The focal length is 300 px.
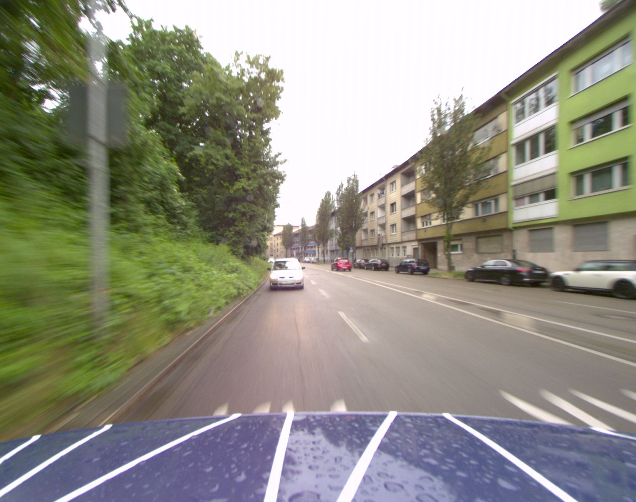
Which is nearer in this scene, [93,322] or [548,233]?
[93,322]

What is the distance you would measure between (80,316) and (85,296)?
1.58 feet

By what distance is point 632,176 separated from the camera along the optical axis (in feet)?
50.7

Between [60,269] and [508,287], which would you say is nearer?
[60,269]

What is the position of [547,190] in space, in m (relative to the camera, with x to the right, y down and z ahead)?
(13.64, -3.61, 19.82)

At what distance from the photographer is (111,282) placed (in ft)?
14.1

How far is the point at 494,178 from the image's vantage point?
24322 mm

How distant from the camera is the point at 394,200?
4283 centimetres

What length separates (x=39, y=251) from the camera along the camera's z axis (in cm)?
391

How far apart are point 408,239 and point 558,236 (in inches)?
773

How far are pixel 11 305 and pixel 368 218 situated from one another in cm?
5284

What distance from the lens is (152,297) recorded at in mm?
5693

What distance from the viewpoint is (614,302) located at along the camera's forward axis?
12.2 metres

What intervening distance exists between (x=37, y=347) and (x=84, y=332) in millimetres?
570

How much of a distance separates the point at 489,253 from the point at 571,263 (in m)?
6.90

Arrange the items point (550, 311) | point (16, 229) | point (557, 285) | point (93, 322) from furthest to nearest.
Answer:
point (557, 285)
point (550, 311)
point (16, 229)
point (93, 322)

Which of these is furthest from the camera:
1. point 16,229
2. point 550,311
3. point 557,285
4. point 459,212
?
point 459,212

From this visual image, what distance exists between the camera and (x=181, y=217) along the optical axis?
15.7 m

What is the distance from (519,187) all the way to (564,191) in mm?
3324

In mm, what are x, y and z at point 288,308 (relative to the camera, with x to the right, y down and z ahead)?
(-1074, 1943, 10091)

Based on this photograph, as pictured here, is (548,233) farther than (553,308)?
Yes

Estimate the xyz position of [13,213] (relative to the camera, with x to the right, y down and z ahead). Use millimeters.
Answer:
(-5500, -681, 5006)

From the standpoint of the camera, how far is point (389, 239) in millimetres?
44406
